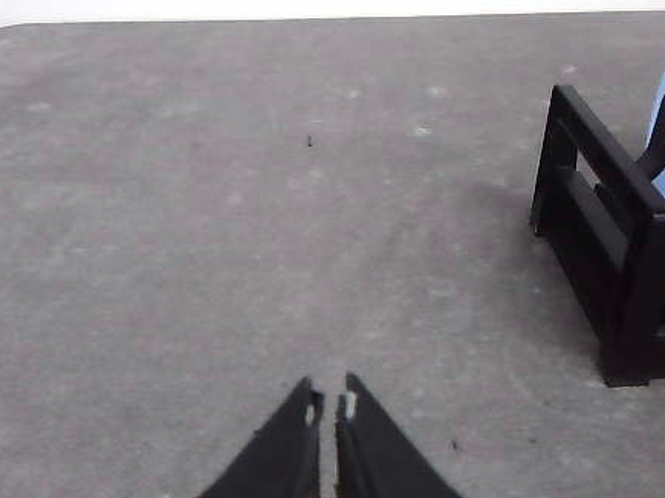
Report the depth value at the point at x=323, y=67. Around 584 mm.
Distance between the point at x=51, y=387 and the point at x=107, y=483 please Approximately 59 mm.
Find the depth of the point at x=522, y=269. 343 mm or so.
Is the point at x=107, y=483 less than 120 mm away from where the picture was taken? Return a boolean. false
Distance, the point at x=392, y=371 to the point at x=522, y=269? I'd say 97 mm.
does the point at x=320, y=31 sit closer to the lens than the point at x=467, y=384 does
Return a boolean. false
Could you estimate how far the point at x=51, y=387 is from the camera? Depth: 286 mm.
